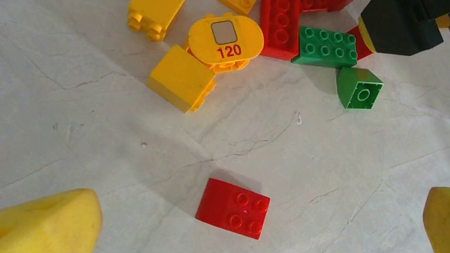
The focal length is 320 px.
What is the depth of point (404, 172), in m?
0.330
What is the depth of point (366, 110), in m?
0.331
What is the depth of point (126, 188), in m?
0.232
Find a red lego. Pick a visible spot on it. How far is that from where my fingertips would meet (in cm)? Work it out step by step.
Where the fingertips would meet: at (261, 206), depth ≈ 9.3 cm
Red lego: at (232, 208), depth ≈ 24.1 cm
Forward = object depth - fingertip depth = 24.1 - 9.3 = 14.8 cm
Right of the fingertips ≈ -2.1 cm
Down from the fingertips ≈ 5.8 cm
Straight-line distance = sqrt(forward^2 + right^2 + down^2) = sqrt(14.8^2 + (-2.1)^2 + 5.8^2) = 16.0 cm
